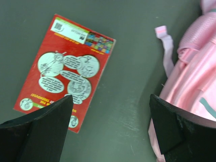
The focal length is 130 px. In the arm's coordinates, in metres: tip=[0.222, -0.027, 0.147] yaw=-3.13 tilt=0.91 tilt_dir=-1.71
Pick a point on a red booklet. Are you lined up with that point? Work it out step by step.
Red booklet: pixel (66, 69)
Going straight down, the gripper lands at: (99, 91)
Gap right in the picture: about -0.066 m
Gap up in the picture: about 0.046 m
Picture right, in the arm's axes = (cos(yaw), sin(yaw)) = (cos(-3.13), sin(-3.13)) = (-1.000, -0.012)
Picture up, in the arm's axes = (-sin(yaw), cos(yaw)) = (0.012, -1.000)
Move = gap right * picture right + gap up * picture up = -0.066 * (-1.000, -0.012) + 0.046 * (0.012, -1.000) = (0.067, -0.045) m
Goal = tip + move = (0.222, -0.027) + (0.067, -0.045) = (0.289, -0.072) m
Distance to move = sqrt(0.067^2 + (-0.045)^2) = 0.081 m
Lined up (within 0.02 m)? 0.081 >= 0.02, so no
